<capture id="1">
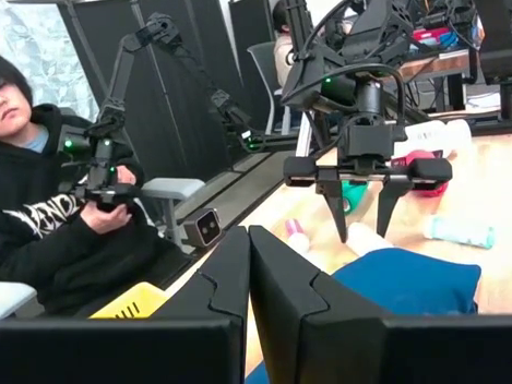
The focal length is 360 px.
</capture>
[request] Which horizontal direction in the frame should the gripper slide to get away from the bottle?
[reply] left
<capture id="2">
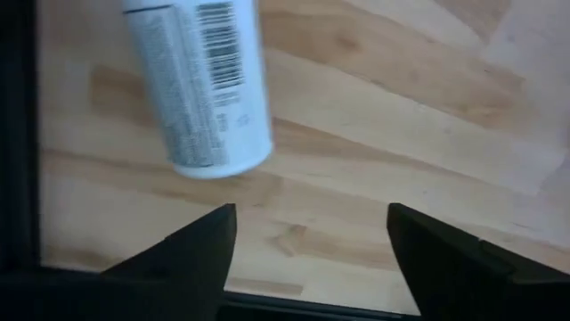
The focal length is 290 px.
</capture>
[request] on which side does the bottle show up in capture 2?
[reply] left
